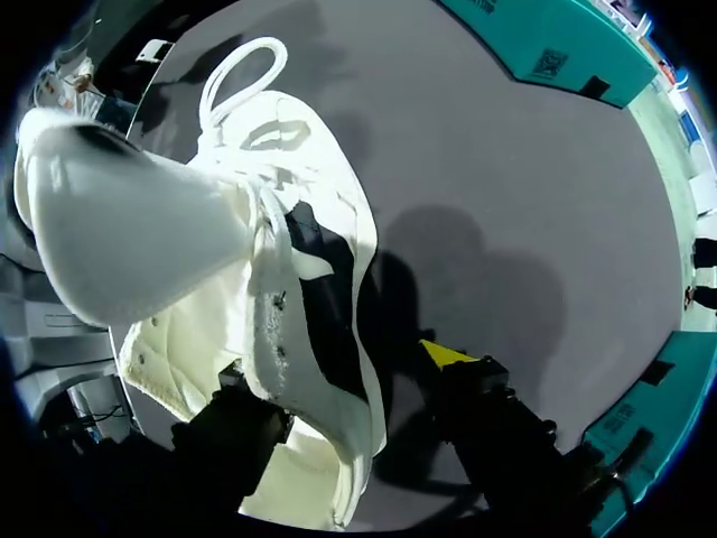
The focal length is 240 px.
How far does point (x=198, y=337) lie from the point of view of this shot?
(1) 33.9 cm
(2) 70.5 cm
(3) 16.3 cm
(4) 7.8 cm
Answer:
(3)
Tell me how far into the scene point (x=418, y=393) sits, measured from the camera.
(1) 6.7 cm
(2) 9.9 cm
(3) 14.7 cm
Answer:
(3)
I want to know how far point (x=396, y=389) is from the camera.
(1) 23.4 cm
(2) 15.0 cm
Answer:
(2)
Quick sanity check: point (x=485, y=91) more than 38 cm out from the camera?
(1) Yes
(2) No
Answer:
(2)
